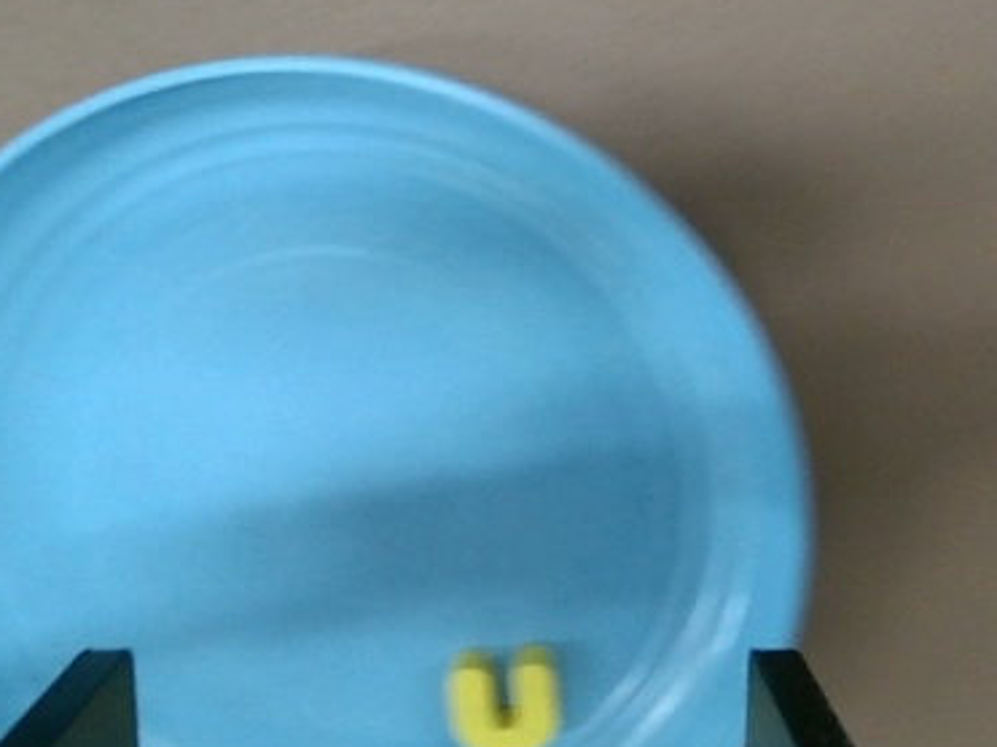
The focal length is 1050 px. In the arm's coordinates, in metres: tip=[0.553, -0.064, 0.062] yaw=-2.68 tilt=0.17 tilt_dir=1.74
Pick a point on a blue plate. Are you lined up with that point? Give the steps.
Blue plate: pixel (181, 318)
Where the gripper would land: (477, 490)
Offset right in the image ≈ -0.063 m
Offset up in the image ≈ 0.039 m
Image right, in the arm's axes = (cos(yaw), sin(yaw)) = (cos(-2.68), sin(-2.68)) = (-0.895, -0.445)
Image up, in the arm's axes = (-sin(yaw), cos(yaw)) = (0.445, -0.895)
Move = offset right × image right + offset up × image up = -0.063 × (-0.895, -0.445) + 0.039 × (0.445, -0.895) = (0.074, -0.007) m
Target = tip + move = (0.553, -0.064) + (0.074, -0.007) = (0.627, -0.071) m
Length of the move = √(0.074² + (-0.007)²) = 0.074 m
Lined up (within 0.02 m)? 0.074 ≥ 0.02, so no
